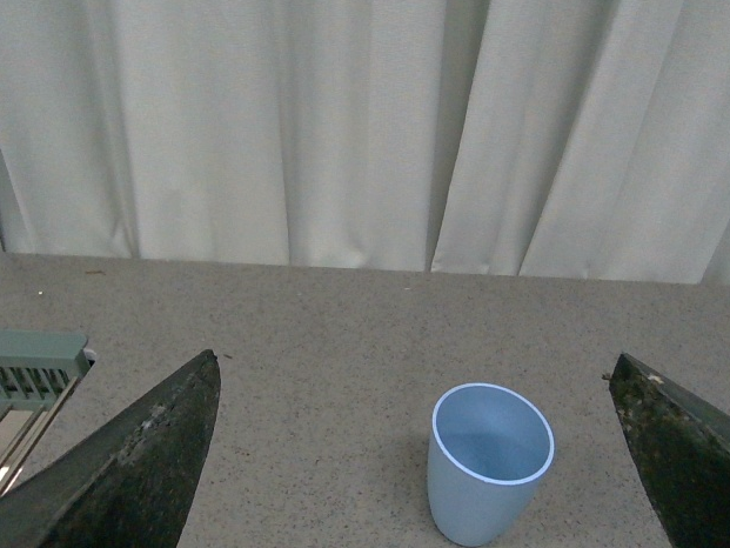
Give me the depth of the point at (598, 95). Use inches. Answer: 20.8 in
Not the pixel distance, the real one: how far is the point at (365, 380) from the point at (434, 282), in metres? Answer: 0.211 m
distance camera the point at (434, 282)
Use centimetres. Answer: 63.9 cm
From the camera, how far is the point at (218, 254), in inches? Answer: 26.2 in
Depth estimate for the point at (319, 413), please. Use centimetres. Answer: 43.8 cm
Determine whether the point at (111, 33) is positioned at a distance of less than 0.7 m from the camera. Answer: Yes
